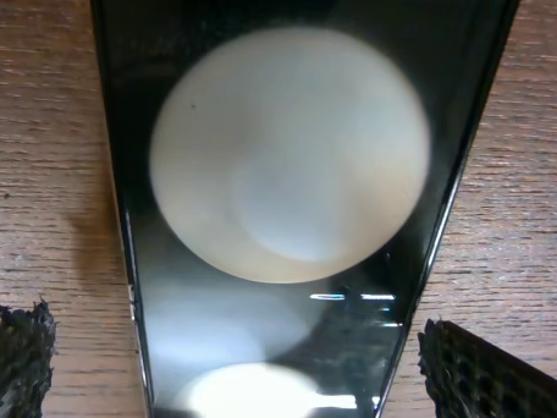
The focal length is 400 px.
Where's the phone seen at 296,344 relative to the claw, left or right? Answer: Right
